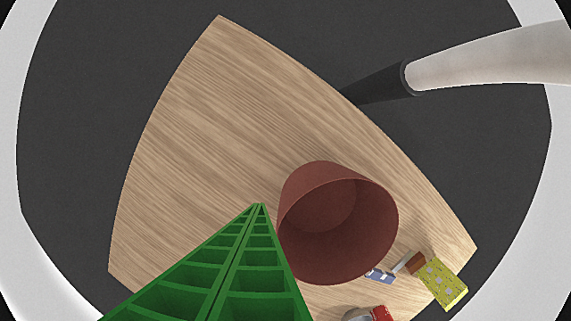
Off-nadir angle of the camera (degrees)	11 degrees
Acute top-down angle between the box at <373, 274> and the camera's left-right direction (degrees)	31 degrees
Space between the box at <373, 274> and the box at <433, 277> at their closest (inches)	4.4in
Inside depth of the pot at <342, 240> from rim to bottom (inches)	6.0in
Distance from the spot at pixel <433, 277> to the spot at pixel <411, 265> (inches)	4.5in
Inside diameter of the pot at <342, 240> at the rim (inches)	7.1in
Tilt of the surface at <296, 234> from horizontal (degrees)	85 degrees
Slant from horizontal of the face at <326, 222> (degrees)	0 degrees
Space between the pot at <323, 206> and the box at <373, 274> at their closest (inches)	7.2in
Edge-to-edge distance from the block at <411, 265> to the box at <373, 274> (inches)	1.7in
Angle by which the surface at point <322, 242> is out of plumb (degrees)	5 degrees
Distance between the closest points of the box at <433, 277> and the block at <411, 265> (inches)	2.1in
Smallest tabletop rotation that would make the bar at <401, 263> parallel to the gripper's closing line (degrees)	47 degrees
